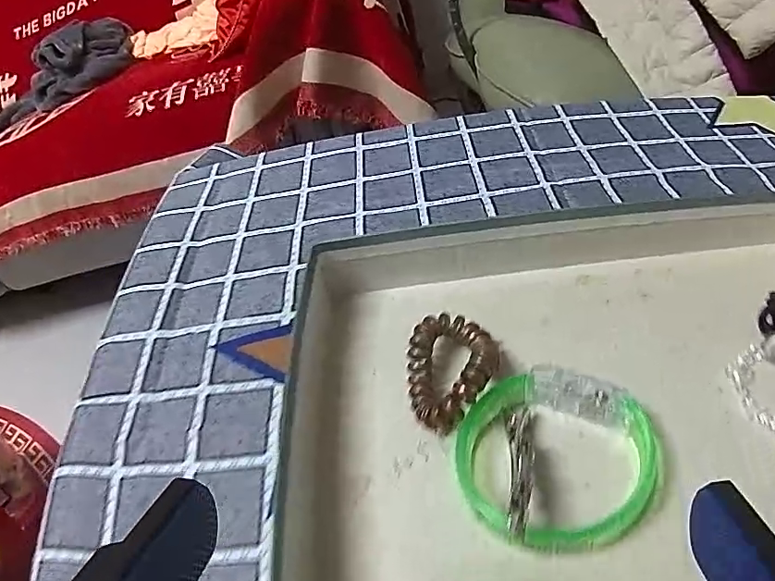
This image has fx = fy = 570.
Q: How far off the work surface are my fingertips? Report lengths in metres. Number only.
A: 0.079
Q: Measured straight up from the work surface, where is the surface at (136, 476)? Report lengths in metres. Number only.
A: 0.000
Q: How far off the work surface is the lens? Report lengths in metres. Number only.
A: 0.195
